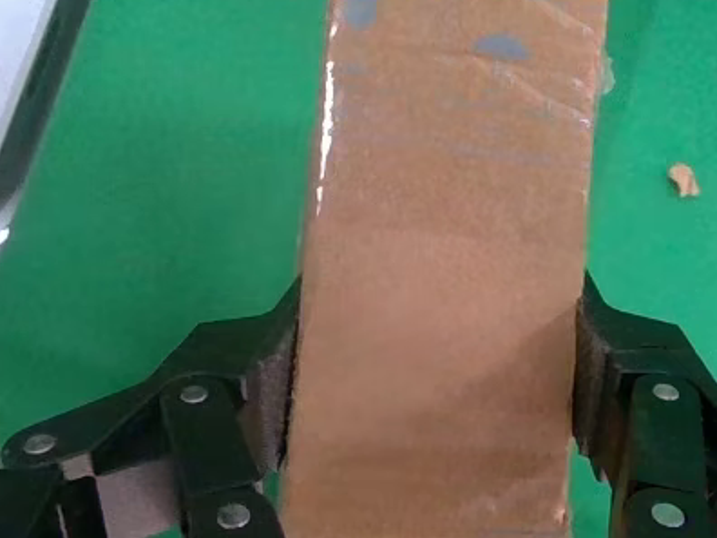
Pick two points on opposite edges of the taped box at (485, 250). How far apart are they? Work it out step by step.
Actual size: about 5.2 cm
Edges: (305, 239), (583, 256)
Size in the image = sqrt((583 - 305)^2 + (256 - 239)^2) = 279 px
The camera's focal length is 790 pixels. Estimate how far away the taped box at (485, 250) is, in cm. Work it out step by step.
Distance = focal length * actual size / size in the image = 790 * 5.2 / 279 = 14.7 cm
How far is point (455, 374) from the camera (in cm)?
14.5
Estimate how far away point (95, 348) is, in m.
0.38
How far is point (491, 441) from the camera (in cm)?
14.6
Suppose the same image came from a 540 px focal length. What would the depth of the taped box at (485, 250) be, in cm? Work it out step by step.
Distance = focal length * actual size / size in the image = 540 * 5.2 / 279 = 10.1 cm
